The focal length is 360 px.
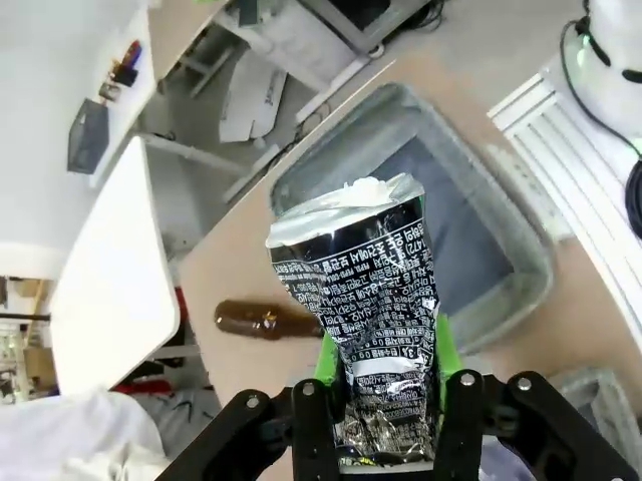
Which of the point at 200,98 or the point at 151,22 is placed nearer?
the point at 151,22

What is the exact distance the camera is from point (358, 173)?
1.524 feet

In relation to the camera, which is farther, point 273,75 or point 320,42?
point 273,75

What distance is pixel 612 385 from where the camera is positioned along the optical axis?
217 millimetres

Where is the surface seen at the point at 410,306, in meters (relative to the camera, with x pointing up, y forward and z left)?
(-0.019, 0.109, -0.028)

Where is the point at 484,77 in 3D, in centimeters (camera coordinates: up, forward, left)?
(63.3, 117.3, -61.1)

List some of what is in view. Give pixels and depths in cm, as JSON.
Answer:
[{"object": "dark can", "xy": [366, 272], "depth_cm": 10.3}]

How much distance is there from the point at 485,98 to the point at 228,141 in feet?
4.795

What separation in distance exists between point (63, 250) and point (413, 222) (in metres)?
1.684

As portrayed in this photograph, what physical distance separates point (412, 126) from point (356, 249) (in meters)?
0.371

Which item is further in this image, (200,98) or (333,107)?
(200,98)

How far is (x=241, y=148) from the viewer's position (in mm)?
2079

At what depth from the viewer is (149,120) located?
8.339ft

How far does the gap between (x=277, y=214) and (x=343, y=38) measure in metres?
1.440

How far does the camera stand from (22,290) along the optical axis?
1.803m

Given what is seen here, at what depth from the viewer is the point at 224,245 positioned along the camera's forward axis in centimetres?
61.9

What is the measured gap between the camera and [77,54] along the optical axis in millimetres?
1932

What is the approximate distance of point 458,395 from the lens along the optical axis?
94 millimetres
